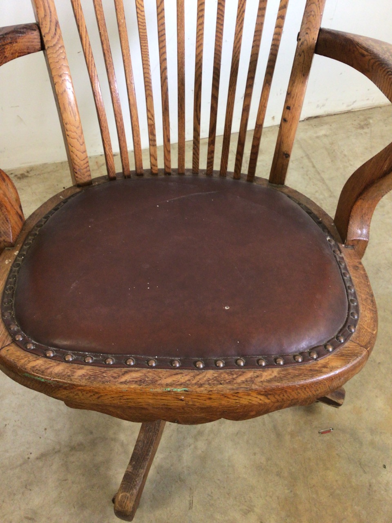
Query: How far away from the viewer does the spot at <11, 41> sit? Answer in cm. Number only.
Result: 92.8
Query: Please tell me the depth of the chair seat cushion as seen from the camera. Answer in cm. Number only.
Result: 92.5
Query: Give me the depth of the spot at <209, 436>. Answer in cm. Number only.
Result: 122.5
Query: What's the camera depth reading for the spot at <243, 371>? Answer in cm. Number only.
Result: 87.0
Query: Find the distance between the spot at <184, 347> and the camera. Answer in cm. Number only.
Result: 87.7
